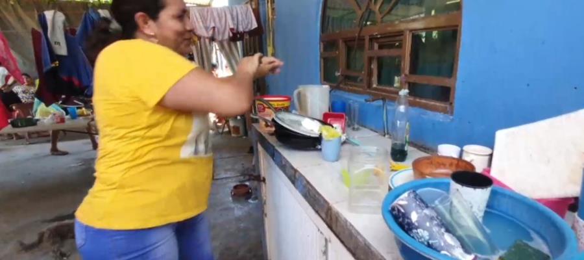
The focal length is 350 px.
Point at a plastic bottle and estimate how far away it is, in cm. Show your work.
Pixel: (400, 129)
Opposite edges: (398, 161), (403, 89)
Apparent size = sqrt((403 - 398)^2 + (161 - 89)^2) = 72 px
True size ≈ 31.0 cm
Distance = focal length * true size / apparent size = 350 * 31.0 / 72 = 150.7 cm
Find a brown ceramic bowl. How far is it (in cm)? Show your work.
Pixel: (439, 166)
Opposite edges: (413, 168), (473, 165)
Apparent size = sqrt((473 - 413)^2 + (168 - 165)^2) = 60 px
True size ≈ 20.3 cm
Distance = focal length * true size / apparent size = 350 * 20.3 / 60 = 118.4 cm
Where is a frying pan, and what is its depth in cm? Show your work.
Pixel: (294, 129)
Opposite edges: (254, 114), (320, 141)
Apparent size = sqrt((320 - 254)^2 + (141 - 114)^2) = 71 px
True size ≈ 32.6 cm
Distance = focal length * true size / apparent size = 350 * 32.6 / 71 = 160.7 cm
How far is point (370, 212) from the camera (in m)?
1.127
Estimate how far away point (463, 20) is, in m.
1.356
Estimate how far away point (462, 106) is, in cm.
139.6
